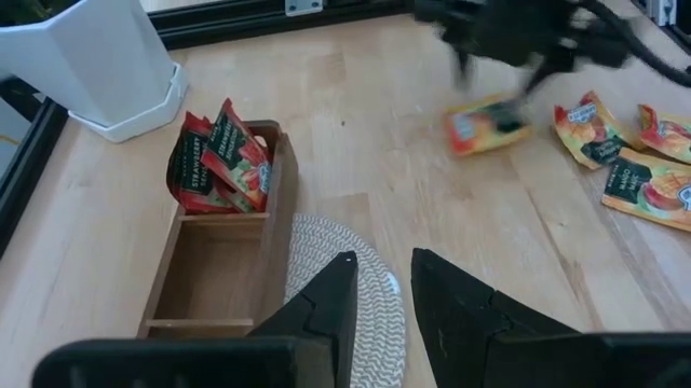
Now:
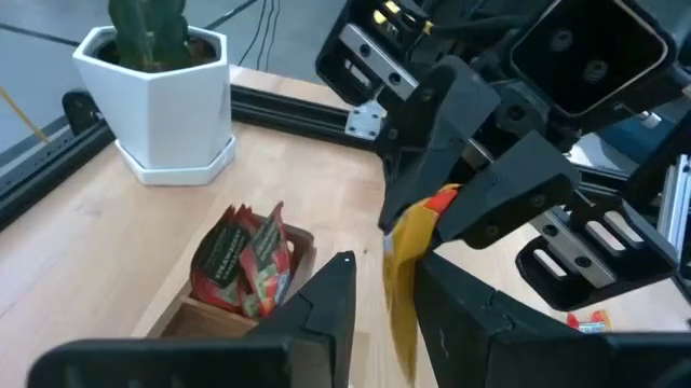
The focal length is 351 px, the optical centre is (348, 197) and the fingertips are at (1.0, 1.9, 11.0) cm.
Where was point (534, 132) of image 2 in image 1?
out of view
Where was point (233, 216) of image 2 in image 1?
[188, 128]
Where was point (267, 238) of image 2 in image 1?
[226, 137]
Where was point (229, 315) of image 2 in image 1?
[226, 216]
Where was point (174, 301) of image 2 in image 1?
[174, 222]
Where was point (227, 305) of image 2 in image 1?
[220, 209]
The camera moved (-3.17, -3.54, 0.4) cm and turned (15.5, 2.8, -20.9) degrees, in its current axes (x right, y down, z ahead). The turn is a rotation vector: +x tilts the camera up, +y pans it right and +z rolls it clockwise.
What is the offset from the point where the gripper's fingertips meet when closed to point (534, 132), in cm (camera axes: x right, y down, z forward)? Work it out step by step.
Match in image 1: out of view, so can't triangulate
Estimated depth ≈ 13.9 cm
Right of the camera = (x - centre x) · depth / focal length = (534 - 348) · 13.9 / 351 = 7.4 cm
Down from the camera = (y - centre y) · depth / focal length = (132 - 197) · 13.9 / 351 = -2.6 cm
Offset = (right, down, depth) - fingertips = (7.4, -2.6, 13.9) - (1.0, 1.9, 11.0) = (6.4, -4.5, 2.9) cm
Between the fingers? no
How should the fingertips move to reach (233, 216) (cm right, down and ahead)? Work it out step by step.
Match in image 1: (188, 128)
Lens distortion: small
With the camera's turn undone = (188, 128) rotated by (-15.5, -2.8, 20.9) degrees = (192, 167)
Parallax in y = 167 - 216 = -49 px
Pixels from centre = 167 - 197 = -30 px
Depth = (focal length · move down - pixels from centre · move ahead) / parallax = (351 · (-3.54) - (-30) · 0.4) / (-49) = (-1242.54 - (-12)) / (-49) = -1230.54 / (-49) = 25.1 cm
Right of the camera = (x - centre x) · depth / focal length = (233 - 348) · 25.1 / 351 = -8.2 cm
Down from the camera = (y - centre y) · depth / focal length = (216 - 197) · 25.1 / 351 = 1.4 cm
Offset = (right, down, depth) - fingertips = (-8.2, 1.4, 25.1) - (1.0, 1.9, 11.0) = (-9.2, -0.5, 14.1) cm
Between the fingers? no
